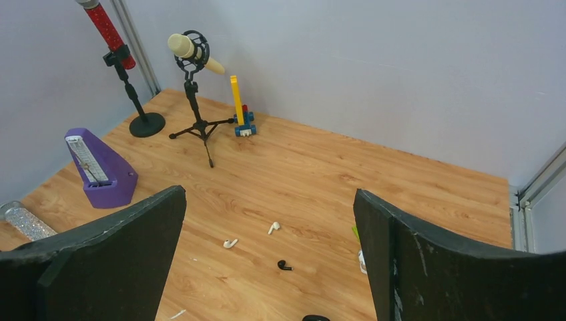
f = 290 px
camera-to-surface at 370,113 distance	748 millimetres
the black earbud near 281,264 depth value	577 millimetres
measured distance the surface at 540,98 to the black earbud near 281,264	604 millimetres
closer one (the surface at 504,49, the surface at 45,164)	the surface at 504,49
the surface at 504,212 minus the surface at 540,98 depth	83 millimetres
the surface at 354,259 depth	583 millimetres
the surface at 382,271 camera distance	107 millimetres
